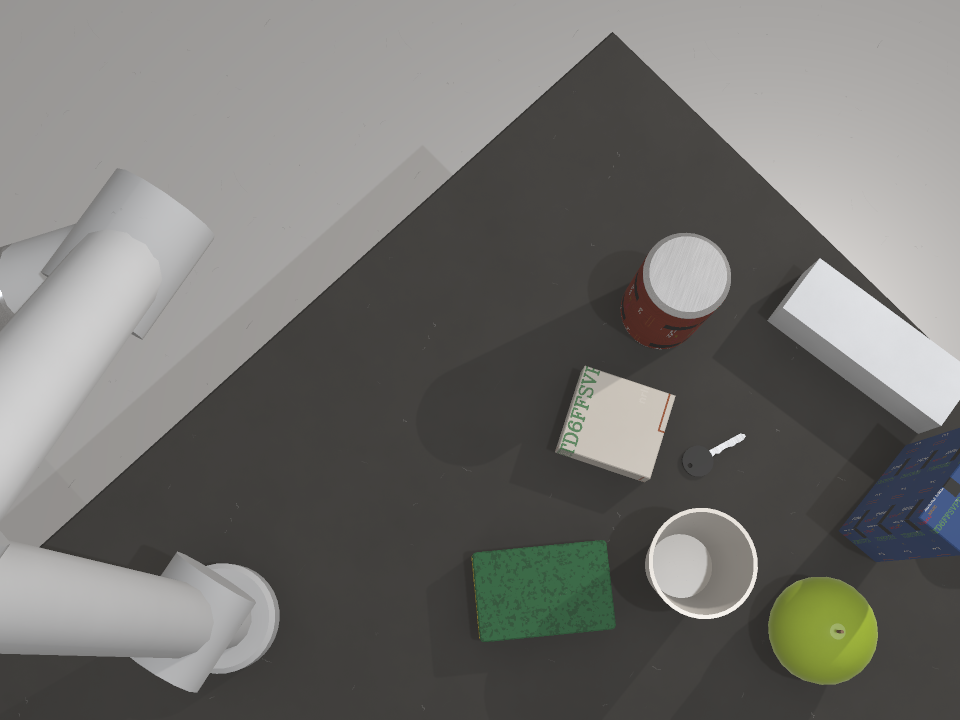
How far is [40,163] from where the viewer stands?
1.889 m

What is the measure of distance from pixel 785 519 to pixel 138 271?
1.944 feet

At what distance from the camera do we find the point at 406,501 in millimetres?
988

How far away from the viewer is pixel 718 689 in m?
0.968

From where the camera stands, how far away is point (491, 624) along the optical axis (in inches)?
37.24

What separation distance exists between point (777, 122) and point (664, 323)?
1.122 metres

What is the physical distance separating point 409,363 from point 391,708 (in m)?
0.275

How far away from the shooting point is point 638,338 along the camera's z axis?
1006mm

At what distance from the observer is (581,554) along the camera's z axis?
95.9 cm

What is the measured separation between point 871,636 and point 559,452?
275 millimetres

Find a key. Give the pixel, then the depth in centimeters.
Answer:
(705,457), 100.0 centimeters

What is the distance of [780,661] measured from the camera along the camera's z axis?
940 millimetres

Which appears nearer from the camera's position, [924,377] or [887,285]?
[924,377]

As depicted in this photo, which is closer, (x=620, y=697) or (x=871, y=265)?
(x=620, y=697)

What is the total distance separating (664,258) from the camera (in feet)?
2.977

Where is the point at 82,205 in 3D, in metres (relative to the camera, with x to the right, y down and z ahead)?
(-0.610, -0.237, 1.879)

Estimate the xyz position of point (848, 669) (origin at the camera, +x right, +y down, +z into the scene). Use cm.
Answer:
(27.5, 23.1, 91.1)

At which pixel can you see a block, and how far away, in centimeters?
[870,347], 97.7 centimeters

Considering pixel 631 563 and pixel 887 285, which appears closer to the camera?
pixel 631 563
